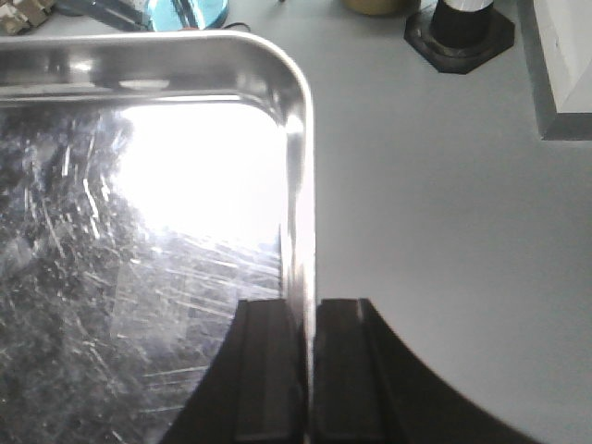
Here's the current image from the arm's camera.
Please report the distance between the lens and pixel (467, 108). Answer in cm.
129.5 cm
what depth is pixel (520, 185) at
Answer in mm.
1138 mm
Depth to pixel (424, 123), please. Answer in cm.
124.1 cm
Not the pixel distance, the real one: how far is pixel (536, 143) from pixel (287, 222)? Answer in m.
1.265 m
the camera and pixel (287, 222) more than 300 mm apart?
No
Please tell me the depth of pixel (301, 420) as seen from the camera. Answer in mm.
76 mm
